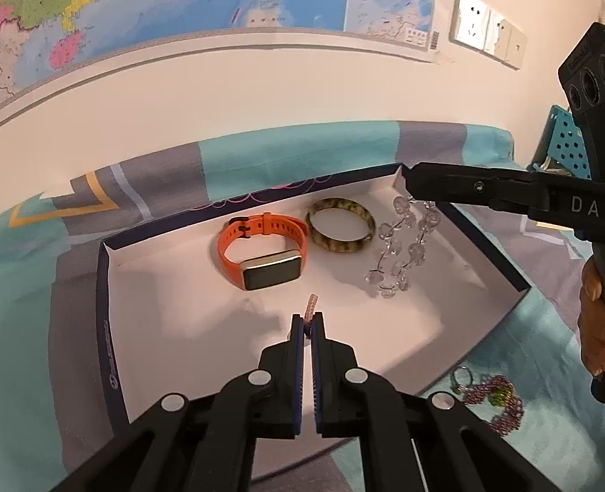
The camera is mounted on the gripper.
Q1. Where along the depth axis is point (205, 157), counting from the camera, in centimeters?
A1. 25.6 cm

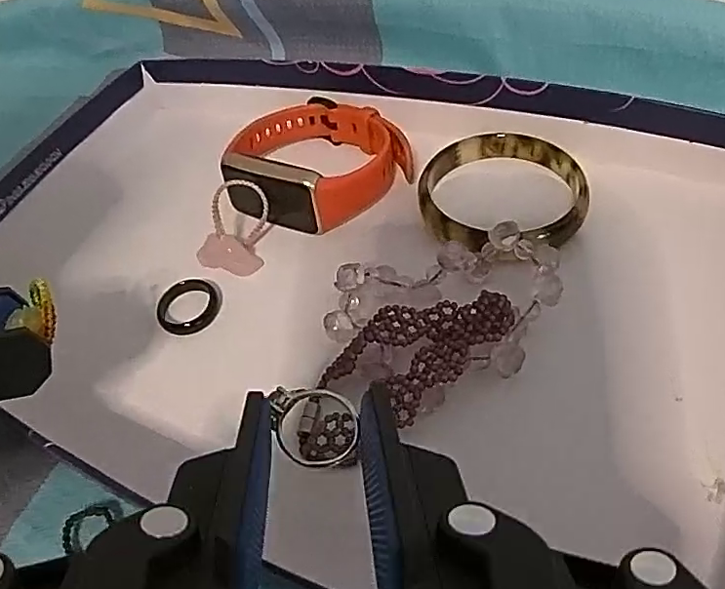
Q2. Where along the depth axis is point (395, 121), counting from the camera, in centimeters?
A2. 23.9 cm

